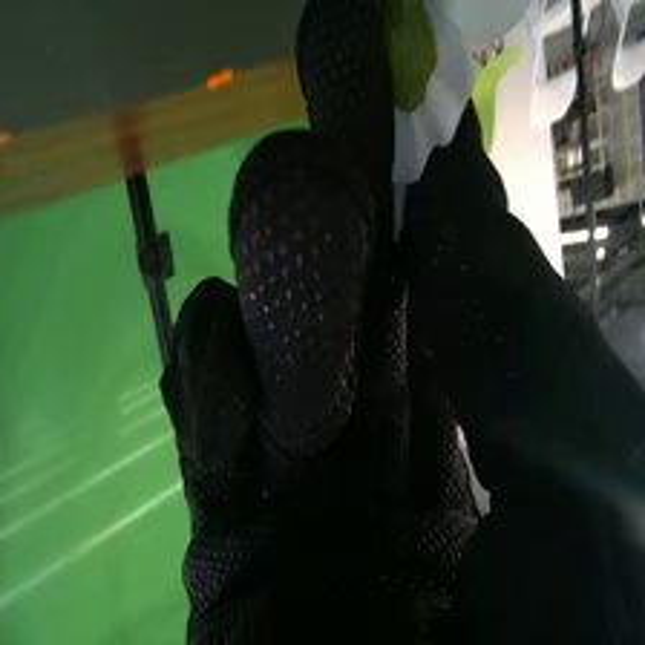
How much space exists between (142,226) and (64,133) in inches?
5.01

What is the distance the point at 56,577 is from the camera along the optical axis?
1.03 metres

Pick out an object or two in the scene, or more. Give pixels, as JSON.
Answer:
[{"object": "white flower", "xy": [418, 136]}]

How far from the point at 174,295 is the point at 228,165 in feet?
1.06

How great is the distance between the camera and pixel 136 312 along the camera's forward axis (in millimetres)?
1093

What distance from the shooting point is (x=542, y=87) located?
2408mm

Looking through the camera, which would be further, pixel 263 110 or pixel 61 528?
pixel 61 528

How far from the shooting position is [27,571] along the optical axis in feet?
3.29

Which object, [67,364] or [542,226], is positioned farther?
[542,226]

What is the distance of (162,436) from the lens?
113.4 centimetres

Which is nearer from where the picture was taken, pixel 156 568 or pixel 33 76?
pixel 33 76

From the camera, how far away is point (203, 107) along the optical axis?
29.3cm

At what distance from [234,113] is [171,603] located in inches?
46.20

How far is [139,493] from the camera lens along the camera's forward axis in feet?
3.65

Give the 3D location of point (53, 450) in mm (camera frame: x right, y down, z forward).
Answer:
(-861, 232, 1019)

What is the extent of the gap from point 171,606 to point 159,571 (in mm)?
85

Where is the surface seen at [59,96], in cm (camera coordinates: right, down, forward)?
(-17.3, -8.2, 20.9)

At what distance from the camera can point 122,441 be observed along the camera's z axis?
3.576 feet
